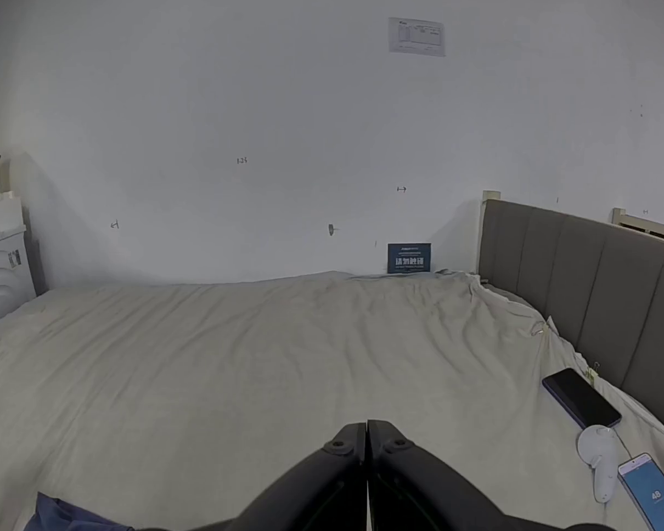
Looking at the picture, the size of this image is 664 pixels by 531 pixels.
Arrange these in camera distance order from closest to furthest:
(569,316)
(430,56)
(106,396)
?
(106,396) → (569,316) → (430,56)

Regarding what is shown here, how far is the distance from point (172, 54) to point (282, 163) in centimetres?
71.3

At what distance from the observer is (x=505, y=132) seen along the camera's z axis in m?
1.08

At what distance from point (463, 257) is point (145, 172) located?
139.8 centimetres

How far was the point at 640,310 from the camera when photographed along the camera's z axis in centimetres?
35.3

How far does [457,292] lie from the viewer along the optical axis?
0.93 metres

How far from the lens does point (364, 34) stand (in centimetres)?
100.7

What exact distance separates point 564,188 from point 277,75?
1320mm

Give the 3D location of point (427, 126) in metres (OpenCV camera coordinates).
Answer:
(0.356, -0.545, 1.100)

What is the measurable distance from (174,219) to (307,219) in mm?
563

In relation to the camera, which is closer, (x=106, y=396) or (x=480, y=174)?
(x=106, y=396)

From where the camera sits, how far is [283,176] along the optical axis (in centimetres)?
116.4

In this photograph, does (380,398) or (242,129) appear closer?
(380,398)

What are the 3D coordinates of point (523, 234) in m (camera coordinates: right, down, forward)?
(0.555, -0.100, 0.795)

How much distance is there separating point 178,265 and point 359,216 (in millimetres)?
791

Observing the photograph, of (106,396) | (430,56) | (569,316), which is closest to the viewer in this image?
(106,396)

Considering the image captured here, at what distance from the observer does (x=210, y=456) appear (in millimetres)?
387

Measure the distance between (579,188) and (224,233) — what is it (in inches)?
62.91

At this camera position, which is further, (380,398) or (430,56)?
(430,56)

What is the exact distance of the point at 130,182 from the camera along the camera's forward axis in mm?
1164

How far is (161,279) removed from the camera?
4.169 ft

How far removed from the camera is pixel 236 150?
1.14 meters

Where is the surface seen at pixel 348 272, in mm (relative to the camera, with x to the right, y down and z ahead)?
(64, 29, 1250)
